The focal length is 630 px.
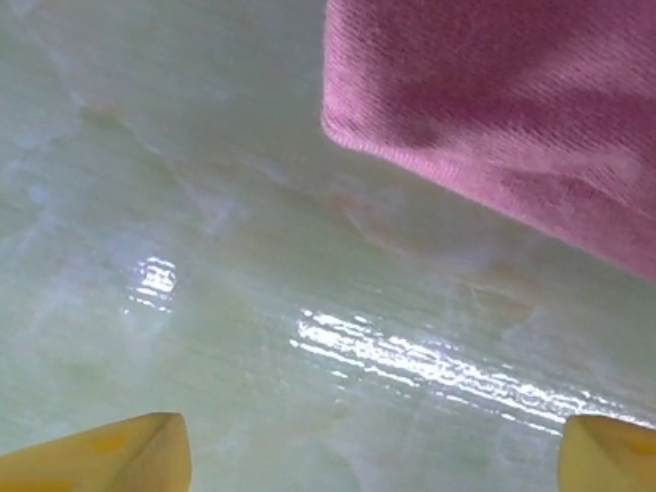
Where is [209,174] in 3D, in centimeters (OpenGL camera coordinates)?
(-2.1, 1.3, -11.2)

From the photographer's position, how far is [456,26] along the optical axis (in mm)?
95

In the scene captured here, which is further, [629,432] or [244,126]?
[244,126]

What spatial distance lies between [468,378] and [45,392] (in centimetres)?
8.4

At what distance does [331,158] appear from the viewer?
4.32 inches

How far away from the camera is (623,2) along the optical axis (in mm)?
92

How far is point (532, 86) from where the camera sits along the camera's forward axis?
0.319 feet

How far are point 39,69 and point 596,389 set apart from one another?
11.9 centimetres

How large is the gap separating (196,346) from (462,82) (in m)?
0.070

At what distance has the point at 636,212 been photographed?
106 mm

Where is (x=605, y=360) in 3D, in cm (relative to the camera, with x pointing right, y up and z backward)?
(5.5, -2.3, -12.1)

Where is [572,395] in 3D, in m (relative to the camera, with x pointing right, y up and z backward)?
(0.049, -0.030, -0.124)

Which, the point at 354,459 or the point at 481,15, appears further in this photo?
the point at 354,459

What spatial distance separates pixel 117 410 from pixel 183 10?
79mm

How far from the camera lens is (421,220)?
11.3 cm

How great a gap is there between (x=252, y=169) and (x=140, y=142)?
2.0 cm

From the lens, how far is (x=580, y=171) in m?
0.102

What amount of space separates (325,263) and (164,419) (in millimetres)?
40

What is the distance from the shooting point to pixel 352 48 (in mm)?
98

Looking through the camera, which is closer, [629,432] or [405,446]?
[629,432]

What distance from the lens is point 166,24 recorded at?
0.339 feet

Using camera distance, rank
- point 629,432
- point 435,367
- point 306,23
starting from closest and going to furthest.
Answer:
point 629,432, point 306,23, point 435,367

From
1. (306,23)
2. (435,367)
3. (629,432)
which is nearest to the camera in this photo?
(629,432)
